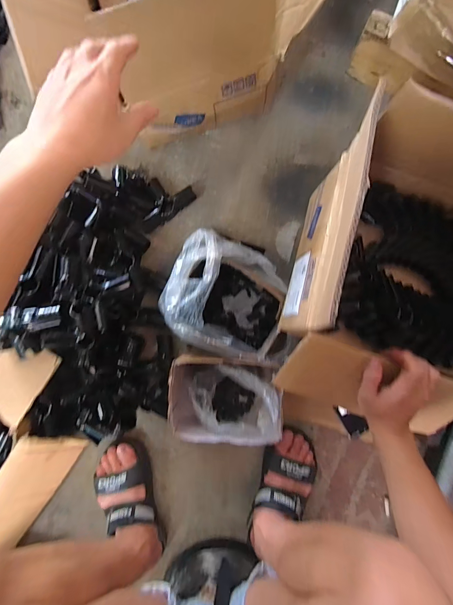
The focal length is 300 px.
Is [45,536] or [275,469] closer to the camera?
[275,469]

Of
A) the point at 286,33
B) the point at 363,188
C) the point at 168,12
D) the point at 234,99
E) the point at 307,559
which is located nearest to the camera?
the point at 363,188

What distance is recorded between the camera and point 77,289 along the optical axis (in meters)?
0.512

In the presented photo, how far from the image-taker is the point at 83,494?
657 millimetres

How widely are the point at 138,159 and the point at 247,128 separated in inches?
9.64

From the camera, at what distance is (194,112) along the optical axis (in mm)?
564

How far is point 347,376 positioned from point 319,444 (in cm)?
26.3

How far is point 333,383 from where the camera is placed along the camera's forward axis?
48.5cm

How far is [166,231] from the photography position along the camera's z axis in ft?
2.105

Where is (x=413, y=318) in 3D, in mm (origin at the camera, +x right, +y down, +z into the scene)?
(288, 25, 464)

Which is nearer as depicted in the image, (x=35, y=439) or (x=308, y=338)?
(x=308, y=338)

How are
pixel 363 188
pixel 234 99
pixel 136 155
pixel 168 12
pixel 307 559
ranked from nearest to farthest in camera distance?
pixel 363 188 < pixel 307 559 < pixel 168 12 < pixel 234 99 < pixel 136 155

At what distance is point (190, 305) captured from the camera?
1.665ft

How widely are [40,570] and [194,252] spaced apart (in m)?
0.462

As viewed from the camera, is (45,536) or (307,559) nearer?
(307,559)

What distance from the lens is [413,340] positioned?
18.68 inches

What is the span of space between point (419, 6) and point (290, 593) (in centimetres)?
78.2

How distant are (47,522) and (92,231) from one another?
0.623 m

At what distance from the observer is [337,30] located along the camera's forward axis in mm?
672

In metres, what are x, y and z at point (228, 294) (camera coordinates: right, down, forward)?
(0.005, -0.017, 0.640)

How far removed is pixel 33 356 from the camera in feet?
1.683

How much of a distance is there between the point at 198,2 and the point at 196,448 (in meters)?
0.784

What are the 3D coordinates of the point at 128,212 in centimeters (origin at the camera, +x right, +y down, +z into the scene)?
(-19.5, -18.1, 60.9)
